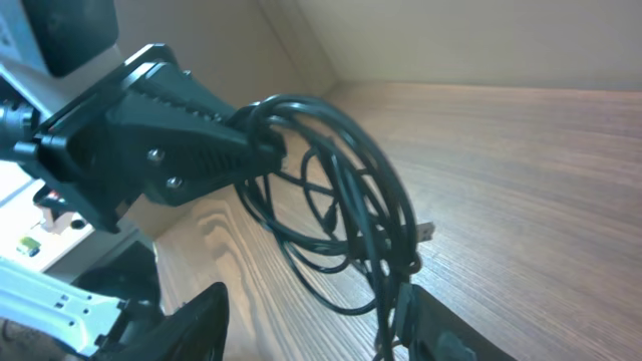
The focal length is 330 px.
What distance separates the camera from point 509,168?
1.590ft

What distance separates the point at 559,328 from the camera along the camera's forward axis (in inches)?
12.47

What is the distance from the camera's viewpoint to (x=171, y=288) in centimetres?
73.3

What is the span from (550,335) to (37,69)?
1.431 feet

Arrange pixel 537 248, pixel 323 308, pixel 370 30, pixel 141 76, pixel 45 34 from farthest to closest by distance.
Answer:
1. pixel 370 30
2. pixel 323 308
3. pixel 537 248
4. pixel 141 76
5. pixel 45 34

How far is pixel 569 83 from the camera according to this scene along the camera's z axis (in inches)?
21.44

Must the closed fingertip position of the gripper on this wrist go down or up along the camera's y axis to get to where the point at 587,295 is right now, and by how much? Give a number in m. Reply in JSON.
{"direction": "down", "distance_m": 0.081}

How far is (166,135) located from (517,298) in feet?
1.266

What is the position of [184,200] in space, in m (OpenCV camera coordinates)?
(-0.074, 0.011, 0.181)

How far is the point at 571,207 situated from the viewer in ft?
1.297

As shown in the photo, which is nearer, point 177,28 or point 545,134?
point 545,134

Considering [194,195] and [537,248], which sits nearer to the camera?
[194,195]

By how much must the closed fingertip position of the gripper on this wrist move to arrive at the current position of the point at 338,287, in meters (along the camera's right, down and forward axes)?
(0.032, 0.128, 0.397)

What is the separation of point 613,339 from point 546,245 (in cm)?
11.0

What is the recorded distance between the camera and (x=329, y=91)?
1083 millimetres

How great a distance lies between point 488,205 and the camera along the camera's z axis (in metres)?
0.459

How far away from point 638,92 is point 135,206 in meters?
1.087

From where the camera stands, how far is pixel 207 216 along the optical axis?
2.942ft

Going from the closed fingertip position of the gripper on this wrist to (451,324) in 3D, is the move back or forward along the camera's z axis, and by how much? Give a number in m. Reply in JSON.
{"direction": "back", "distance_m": 0.027}

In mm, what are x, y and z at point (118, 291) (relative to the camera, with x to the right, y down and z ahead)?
(-1211, 680, 1966)

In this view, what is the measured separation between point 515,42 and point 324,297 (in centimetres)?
54.0

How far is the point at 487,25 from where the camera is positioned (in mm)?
581

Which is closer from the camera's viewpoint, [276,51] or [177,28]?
[177,28]

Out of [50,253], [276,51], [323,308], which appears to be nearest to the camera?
[323,308]

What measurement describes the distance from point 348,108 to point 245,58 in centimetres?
33.0

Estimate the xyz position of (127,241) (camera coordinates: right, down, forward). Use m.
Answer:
(-1.196, 0.387, 2.038)

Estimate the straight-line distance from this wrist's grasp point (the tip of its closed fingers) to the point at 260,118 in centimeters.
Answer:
8.2
